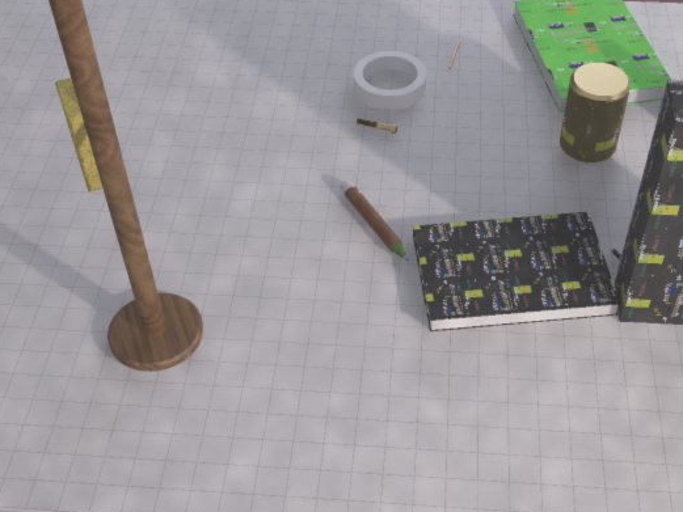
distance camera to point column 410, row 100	1.37 m
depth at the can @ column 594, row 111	1.22 m
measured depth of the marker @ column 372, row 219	1.21 m
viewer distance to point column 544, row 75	1.40 m
